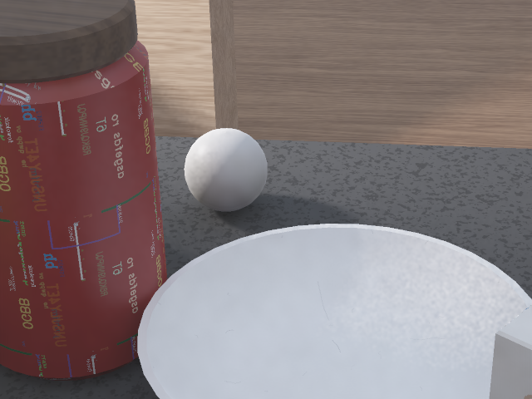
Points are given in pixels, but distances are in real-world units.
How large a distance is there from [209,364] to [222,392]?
1.4 cm

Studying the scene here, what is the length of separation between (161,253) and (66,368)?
5.2cm

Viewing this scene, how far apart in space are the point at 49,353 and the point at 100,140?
0.266ft

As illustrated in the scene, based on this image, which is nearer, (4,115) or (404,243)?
(4,115)

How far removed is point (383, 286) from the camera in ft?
1.319

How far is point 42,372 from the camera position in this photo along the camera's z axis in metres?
0.366

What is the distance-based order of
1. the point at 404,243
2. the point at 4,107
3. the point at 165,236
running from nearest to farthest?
the point at 4,107 < the point at 404,243 < the point at 165,236

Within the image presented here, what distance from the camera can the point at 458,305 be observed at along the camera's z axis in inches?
15.17

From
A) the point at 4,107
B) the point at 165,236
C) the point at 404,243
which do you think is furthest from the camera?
the point at 165,236

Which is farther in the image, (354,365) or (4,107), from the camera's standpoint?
(354,365)

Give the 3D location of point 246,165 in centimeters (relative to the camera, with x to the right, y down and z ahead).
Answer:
(-0.9, -1.5, 45.8)

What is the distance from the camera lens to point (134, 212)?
1.154ft

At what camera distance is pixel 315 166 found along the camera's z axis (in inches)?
20.33

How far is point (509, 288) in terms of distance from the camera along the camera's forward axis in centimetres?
37.1

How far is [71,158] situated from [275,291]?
0.109 metres

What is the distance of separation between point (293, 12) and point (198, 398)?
234.6 centimetres

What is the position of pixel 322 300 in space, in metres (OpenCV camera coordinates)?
(0.022, 0.039, 0.402)

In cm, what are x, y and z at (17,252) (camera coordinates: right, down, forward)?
(-8.1, 1.7, 34.3)

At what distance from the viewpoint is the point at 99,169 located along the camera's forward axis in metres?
0.334

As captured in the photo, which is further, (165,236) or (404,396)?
(165,236)

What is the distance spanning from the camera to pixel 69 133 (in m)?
0.324

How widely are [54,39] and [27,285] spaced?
0.086 meters

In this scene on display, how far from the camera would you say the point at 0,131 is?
12.66 inches
